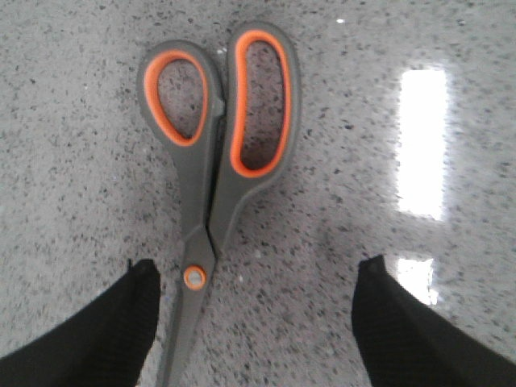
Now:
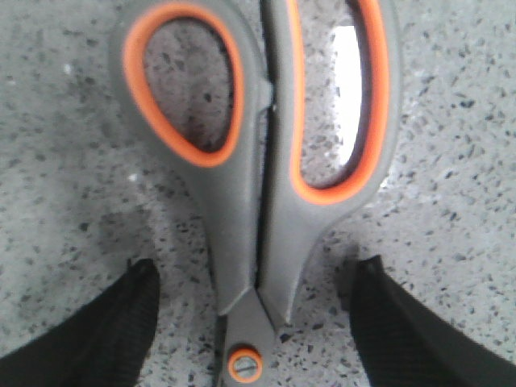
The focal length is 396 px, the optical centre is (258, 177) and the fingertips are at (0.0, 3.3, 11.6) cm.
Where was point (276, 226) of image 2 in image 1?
[219, 188]
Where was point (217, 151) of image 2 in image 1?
[191, 137]
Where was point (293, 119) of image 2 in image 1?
[235, 123]
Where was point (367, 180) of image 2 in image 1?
[277, 164]
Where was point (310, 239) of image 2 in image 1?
[240, 200]
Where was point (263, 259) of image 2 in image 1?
[212, 210]
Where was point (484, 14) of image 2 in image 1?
[361, 72]
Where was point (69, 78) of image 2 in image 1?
[116, 88]
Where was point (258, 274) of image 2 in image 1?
[208, 219]
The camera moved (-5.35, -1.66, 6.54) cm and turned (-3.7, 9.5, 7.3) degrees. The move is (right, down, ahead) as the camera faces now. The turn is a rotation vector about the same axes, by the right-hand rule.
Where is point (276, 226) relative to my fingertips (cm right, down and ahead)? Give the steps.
In image 1: (219, 188)
Lens distortion: small
With the camera's turn undone = (219, 188) rotated by (3.7, -9.5, -7.3) degrees = (151, 172)
Shift in x = 151 - 276 = -125 px
Pixels from centre = 151 - 258 = -107 px
Depth = (focal length × move right - pixels from centre × move ahead) / shift = (396 × (-5.35) - (-107) × 6.54) / (-125) = (-2118.6 - (-699.78)) / (-125) = -1418.82 / (-125) = 11.4 cm
Right of the camera = (x - centre x) × depth / focal length = (276 - 258) × 11.4 / 396 = 0.5 cm
Down from the camera = (y - centre y) × depth / focal length = (226 - 177) × 11.4 / 396 = 1.4 cm
Offset = (right, down, depth) - fingertips = (0.5, 1.4, 11.4) - (0.0, 3.3, 11.6) = (0.5, -1.9, -0.2) cm
Between the fingers? no
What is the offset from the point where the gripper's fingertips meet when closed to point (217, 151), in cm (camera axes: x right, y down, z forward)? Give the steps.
In image 1: (191, 137)
Lens distortion: small
With the camera's turn undone = (191, 137) rotated by (3.7, -9.5, -7.3) degrees = (114, 122)
Shift in x = 114 - 217 = -103 px
Pixels from centre = 114 - 258 = -144 px
Depth = (focal length × move right - pixels from centre × move ahead) / shift = (396 × (-5.35) - (-144) × 6.54) / (-103) = (-2118.6 - (-941.76)) / (-103) = -1176.84 / (-103) = 11.4 cm
Right of the camera = (x - centre x) × depth / focal length = (217 - 258) × 11.4 / 396 = -1.2 cm
Down from the camera = (y - centre y) × depth / focal length = (151 - 177) × 11.4 / 396 = -0.7 cm
Offset = (right, down, depth) - fingertips = (-1.2, -0.7, 11.4) - (0.0, 3.3, 11.6) = (-1.2, -4.0, -0.2) cm
Between the fingers? no
